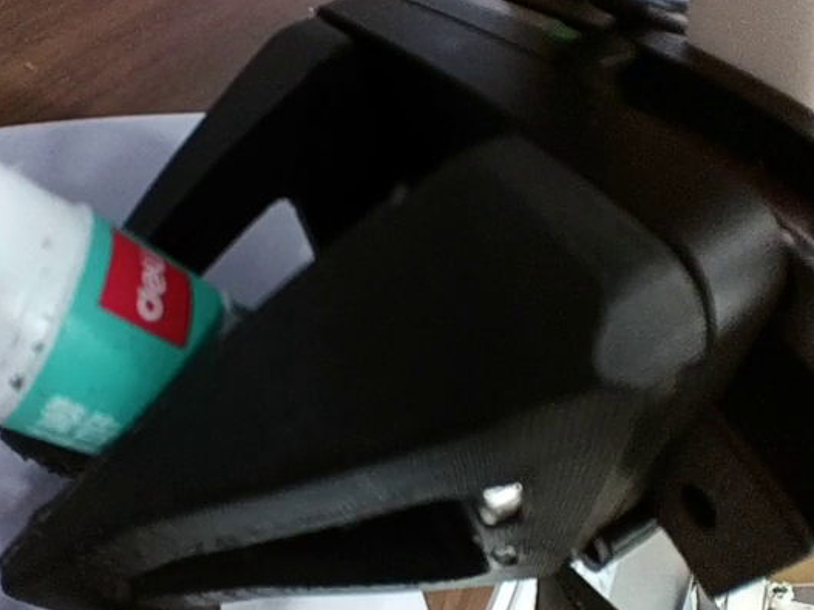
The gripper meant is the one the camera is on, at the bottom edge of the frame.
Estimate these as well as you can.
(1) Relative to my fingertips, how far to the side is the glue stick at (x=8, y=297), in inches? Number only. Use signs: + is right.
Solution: -1.1
